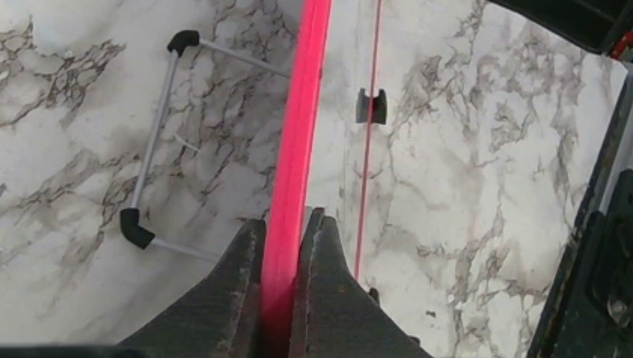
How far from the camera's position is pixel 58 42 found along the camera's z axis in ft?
1.27

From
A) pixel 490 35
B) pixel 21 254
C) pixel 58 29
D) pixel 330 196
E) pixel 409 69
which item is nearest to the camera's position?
pixel 21 254

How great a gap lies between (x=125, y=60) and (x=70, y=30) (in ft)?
0.12

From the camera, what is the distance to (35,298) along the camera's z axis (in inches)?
13.01

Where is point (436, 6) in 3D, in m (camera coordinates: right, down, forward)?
(0.117, -0.169, 0.632)

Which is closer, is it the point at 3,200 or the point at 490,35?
the point at 3,200

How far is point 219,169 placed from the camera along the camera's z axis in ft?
1.37

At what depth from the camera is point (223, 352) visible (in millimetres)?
78

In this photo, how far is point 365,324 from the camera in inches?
3.52

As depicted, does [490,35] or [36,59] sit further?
[490,35]

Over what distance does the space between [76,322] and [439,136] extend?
33.9cm

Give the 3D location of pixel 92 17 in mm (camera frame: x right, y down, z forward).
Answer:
(-141, -102, 407)

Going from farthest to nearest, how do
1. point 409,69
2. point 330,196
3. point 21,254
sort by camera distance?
point 409,69 > point 330,196 > point 21,254

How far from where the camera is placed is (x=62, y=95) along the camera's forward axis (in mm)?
377

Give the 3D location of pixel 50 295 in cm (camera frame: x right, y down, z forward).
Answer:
(-13.6, 6.0, 33.6)

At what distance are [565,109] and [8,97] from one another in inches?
22.01

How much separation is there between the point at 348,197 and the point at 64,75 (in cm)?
21.0

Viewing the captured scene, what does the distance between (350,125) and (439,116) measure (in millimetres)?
109

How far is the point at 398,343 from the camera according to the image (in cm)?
8.3

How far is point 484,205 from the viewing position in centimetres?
56.1

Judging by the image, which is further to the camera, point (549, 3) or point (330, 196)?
point (330, 196)

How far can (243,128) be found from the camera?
44.1cm

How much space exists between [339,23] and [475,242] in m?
0.21
